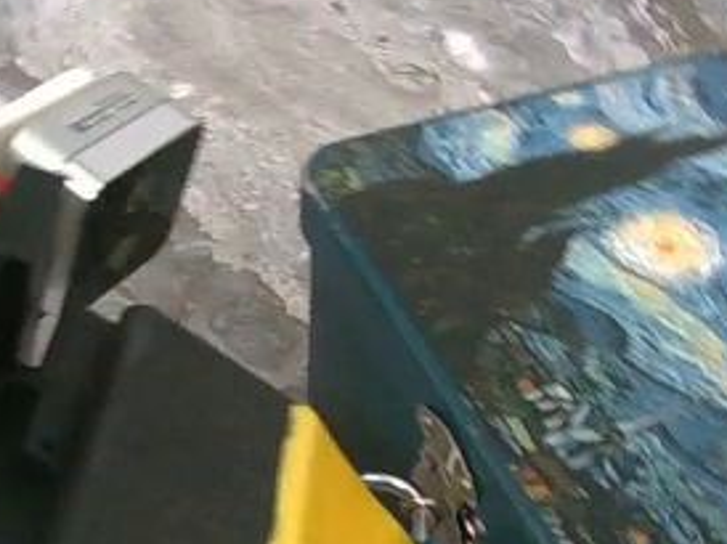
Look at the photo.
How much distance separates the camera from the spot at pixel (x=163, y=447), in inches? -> I'd say 6.4 in.
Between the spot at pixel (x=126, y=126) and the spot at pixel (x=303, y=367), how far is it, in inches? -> Estimated: 4.7 in.
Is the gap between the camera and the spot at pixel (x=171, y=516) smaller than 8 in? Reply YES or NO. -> YES
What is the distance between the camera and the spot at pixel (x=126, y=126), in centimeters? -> Roughly 21.6 cm from the viewpoint.
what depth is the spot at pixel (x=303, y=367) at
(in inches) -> Its depth is about 12.4 in.
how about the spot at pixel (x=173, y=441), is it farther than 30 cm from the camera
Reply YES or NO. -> NO
